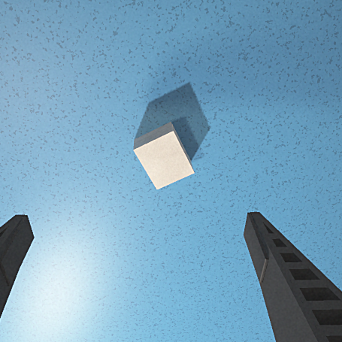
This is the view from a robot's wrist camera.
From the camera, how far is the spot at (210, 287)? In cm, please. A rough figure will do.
34
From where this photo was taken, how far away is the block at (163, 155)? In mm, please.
237
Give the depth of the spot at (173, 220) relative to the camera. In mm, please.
294
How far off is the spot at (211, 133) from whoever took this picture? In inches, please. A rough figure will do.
10
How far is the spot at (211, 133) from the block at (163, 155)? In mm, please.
47
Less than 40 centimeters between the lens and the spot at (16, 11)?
yes
